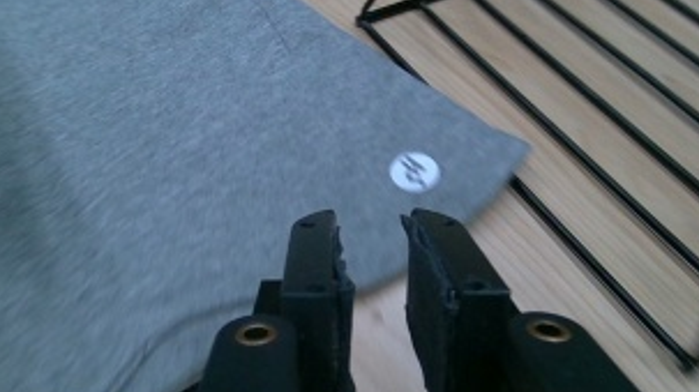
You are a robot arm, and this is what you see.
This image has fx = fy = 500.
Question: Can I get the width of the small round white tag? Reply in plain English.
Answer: 1.9 cm wide.

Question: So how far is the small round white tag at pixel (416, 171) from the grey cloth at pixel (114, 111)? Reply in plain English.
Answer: About 12.1 cm.

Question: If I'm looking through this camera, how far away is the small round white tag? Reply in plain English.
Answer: It's about 19.1 cm away.

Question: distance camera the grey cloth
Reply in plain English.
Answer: 19.8 cm.

